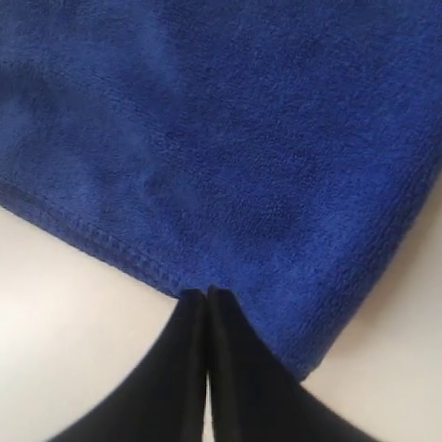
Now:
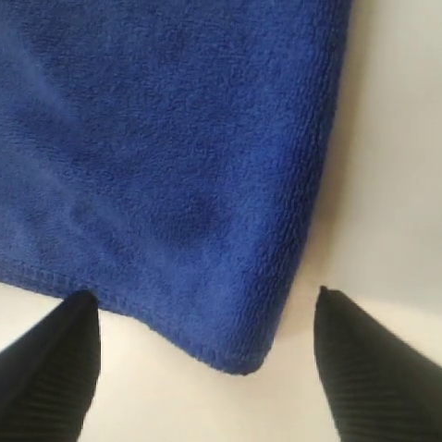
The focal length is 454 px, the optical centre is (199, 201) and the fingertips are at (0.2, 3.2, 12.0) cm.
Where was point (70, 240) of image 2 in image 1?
[136, 209]
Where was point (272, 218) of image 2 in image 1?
[362, 240]
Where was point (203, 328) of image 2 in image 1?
[264, 327]
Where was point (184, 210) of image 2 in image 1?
[268, 210]
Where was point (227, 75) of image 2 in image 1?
[350, 95]
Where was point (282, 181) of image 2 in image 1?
[382, 208]
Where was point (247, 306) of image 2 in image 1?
[317, 317]
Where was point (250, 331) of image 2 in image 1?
[312, 341]
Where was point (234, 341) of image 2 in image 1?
[294, 347]
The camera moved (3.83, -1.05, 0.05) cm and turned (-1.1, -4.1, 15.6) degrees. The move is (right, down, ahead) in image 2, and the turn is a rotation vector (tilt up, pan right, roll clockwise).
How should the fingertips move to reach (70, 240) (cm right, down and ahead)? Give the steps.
In image 1: (136, 209)
Lens distortion: small
With the camera's turn undone = (136, 209) rotated by (1.1, 4.1, -15.6) degrees = (172, 213)
Shift in x = 172 - 70 = 102 px
Pixels from centre = 172 - 199 = -27 px
Depth = (focal length * move right - pixels from centre * move ahead) / shift = (454 * 3.83 - (-27) * 0.05) / 102 = (1738.82 - (-1.35)) / 102 = 1740.17 / 102 = 17.1 cm
Right of the camera = (x - centre x) * depth / focal length = (70 - 199) * 17.1 / 454 = -4.9 cm
Down from the camera = (y - centre y) * depth / focal length = (240 - 201) * 17.1 / 454 = 1.5 cm
Offset = (right, down, depth) - fingertips = (-4.9, 1.5, 17.1) - (0.2, 3.2, 12.0) = (-5.1, -1.7, 5.1) cm
Between the fingers? no
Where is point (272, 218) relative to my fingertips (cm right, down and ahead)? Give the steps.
In image 1: (362, 240)
Lens distortion: small
With the camera's turn undone = (362, 240) rotated by (1.1, 4.1, -15.6) degrees = (403, 181)
Shift in x = 403 - 272 = 131 px
Pixels from centre = 403 - 199 = 204 px
Depth = (focal length * move right - pixels from centre * move ahead) / shift = (454 * 3.83 - 204 * 0.05) / 131 = (1738.82 - 10.2) / 131 = 1728.62 / 131 = 13.2 cm
Right of the camera = (x - centre x) * depth / focal length = (272 - 199) * 13.2 / 454 = 2.1 cm
Down from the camera = (y - centre y) * depth / focal length = (218 - 201) * 13.2 / 454 = 0.5 cm
Offset = (right, down, depth) - fingertips = (2.1, 0.5, 13.2) - (0.2, 3.2, 12.0) = (1.9, -2.7, 1.2) cm
Between the fingers? no
